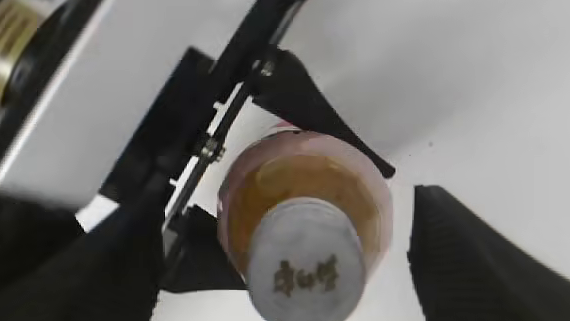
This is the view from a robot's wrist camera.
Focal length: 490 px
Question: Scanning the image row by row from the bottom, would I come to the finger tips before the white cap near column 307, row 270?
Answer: no

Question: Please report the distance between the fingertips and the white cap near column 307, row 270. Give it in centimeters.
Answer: 1.5 centimeters

